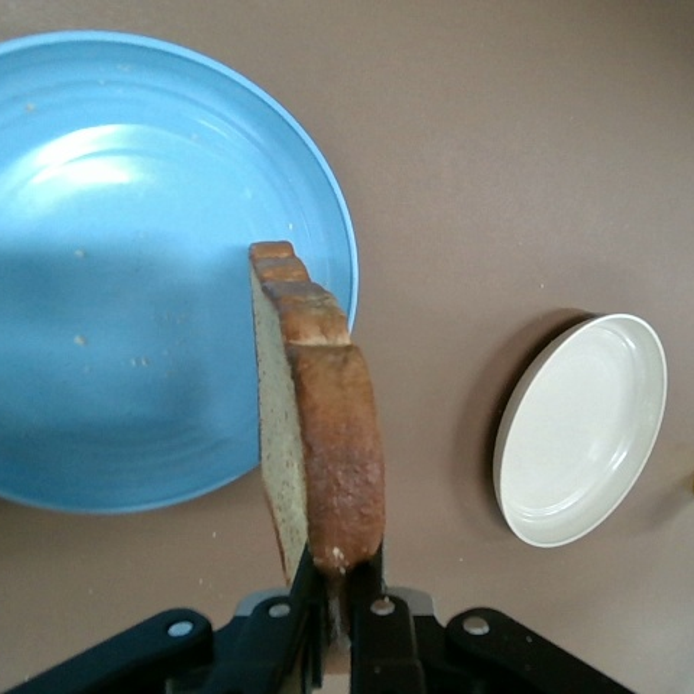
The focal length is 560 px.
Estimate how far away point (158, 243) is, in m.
0.247
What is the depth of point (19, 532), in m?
0.256
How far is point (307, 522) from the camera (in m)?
0.128
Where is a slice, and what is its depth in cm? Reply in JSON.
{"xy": [320, 420], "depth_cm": 12.4}
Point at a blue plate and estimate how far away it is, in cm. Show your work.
Position in the image: (87, 276)
Opposite edges: (135, 36), (135, 511)
Size in the image = 511 - 36 = 475 px
Physical size ≈ 19.7 cm
Distance from the camera = focal length × physical size / size in the image = 560 × 19.7 / 475 = 23.2 cm
